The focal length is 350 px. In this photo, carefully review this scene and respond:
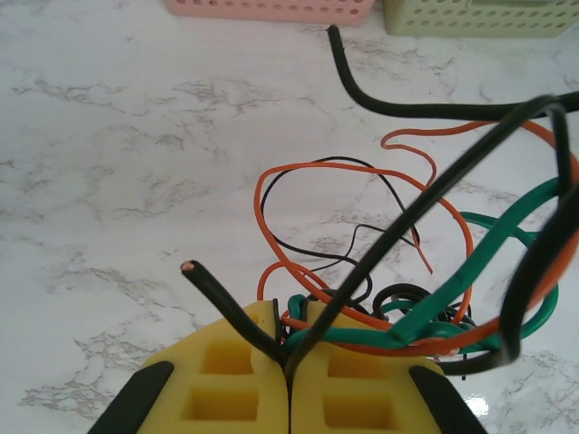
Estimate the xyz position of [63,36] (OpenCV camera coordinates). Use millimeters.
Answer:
(-211, -168, 326)

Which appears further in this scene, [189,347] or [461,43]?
[461,43]

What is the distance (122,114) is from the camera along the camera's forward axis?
0.318 meters

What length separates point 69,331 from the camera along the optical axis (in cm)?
28.0

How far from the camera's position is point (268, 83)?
0.339m

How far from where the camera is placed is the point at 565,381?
31.5 centimetres

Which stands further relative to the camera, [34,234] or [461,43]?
[461,43]

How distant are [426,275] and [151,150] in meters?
0.271

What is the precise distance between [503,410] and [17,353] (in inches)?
15.86

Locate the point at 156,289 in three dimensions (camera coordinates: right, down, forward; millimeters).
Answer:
(-110, 60, 293)

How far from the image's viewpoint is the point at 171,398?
0.179 feet

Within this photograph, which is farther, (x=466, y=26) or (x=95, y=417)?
(x=466, y=26)

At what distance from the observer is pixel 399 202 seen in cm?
32.9

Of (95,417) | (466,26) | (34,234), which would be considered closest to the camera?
(95,417)

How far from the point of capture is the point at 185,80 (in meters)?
0.330

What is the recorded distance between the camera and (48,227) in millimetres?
293

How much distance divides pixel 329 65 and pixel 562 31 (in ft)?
0.826

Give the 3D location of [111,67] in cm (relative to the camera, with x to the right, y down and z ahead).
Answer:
(-16.6, -13.9, 32.5)

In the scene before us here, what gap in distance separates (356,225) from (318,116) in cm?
11.0

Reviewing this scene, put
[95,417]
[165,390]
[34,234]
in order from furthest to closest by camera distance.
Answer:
[34,234] > [95,417] > [165,390]

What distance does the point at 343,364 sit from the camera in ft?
0.231

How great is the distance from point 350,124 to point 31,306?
31.6cm

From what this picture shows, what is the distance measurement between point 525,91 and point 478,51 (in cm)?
6.4
